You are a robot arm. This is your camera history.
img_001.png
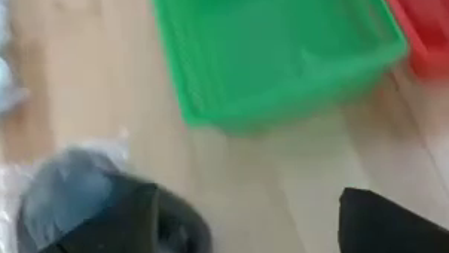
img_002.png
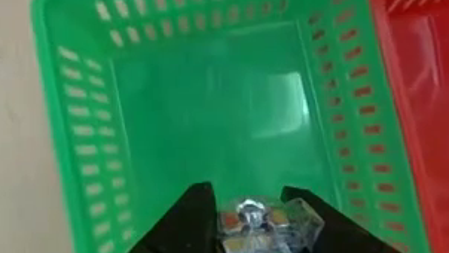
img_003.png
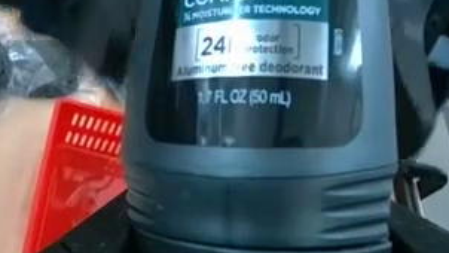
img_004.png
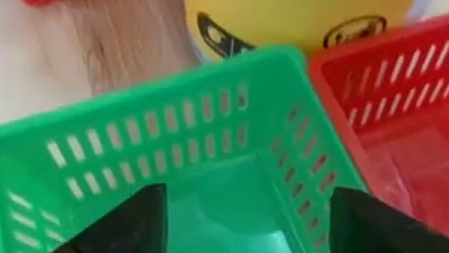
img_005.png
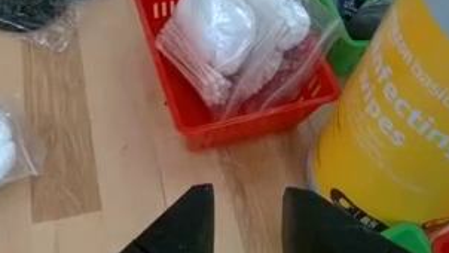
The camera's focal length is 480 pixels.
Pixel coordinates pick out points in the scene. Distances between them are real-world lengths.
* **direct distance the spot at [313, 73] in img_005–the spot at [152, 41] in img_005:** 0.113 metres
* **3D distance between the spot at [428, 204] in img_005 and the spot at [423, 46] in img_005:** 0.100 metres
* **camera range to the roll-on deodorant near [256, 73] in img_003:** 0.072 metres
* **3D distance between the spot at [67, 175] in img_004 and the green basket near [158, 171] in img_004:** 0.038 metres
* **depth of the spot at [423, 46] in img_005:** 0.190 metres
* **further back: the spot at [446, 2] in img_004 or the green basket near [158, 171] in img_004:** The spot at [446, 2] in img_004
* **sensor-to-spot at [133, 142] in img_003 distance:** 0.082 metres
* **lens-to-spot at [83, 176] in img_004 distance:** 0.187 metres
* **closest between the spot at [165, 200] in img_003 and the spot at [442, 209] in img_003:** The spot at [165, 200] in img_003
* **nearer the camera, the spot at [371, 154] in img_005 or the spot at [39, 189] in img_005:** The spot at [371, 154] in img_005
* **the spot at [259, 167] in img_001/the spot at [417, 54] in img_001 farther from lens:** The spot at [259, 167] in img_001
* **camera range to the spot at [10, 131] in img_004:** 0.154 metres
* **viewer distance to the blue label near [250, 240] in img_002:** 0.084 metres
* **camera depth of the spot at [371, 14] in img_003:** 0.075 metres
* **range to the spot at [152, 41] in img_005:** 0.330 metres
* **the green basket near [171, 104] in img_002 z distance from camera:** 0.211 metres
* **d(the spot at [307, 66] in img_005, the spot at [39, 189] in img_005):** 0.201 metres
